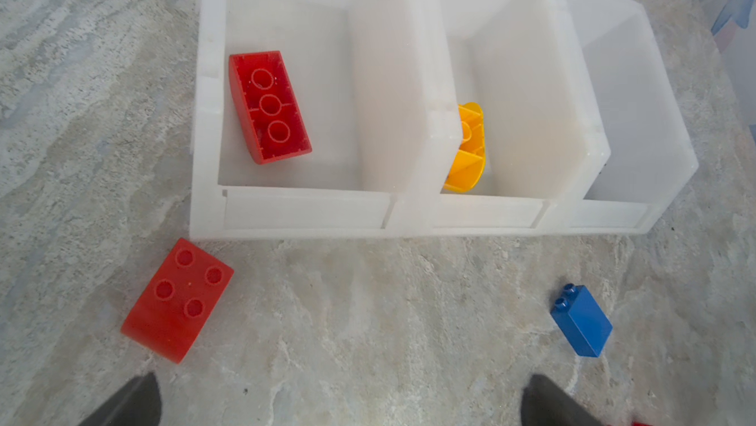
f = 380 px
If you compare the red lego @ (x=173, y=307) and the binned blue brick @ (x=579, y=316), the one nearest the gripper jaws is the red lego.
